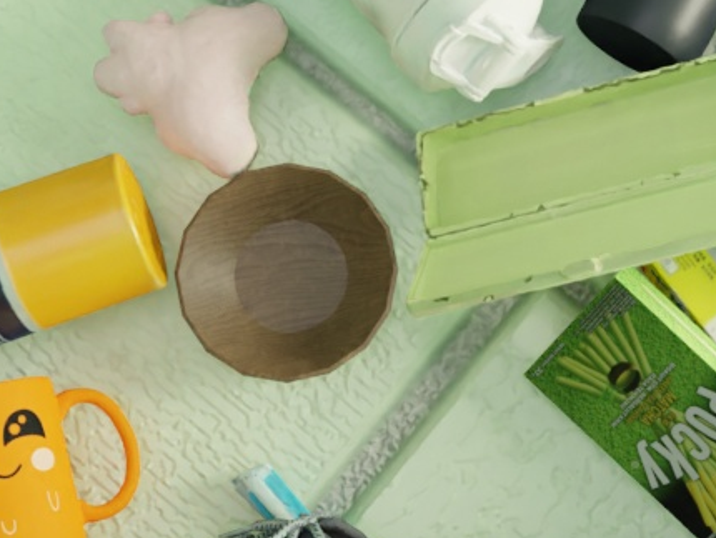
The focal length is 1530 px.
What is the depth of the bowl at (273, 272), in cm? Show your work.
Edges: (175, 271), (397, 271)
Real size ≈ 12.0 cm
Apparent size = 397 - 175 = 222 px
Distance from the camera = focal length · real size / apparent size = 1530 · 12.0 / 222 = 82.7 cm
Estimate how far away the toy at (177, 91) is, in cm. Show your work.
Edges: (103, 38), (287, 38)
Real size ≈ 10.0 cm
Apparent size = 287 - 103 = 184 px
Distance from the camera = focal length · real size / apparent size = 1530 · 10.0 / 184 = 83.2 cm
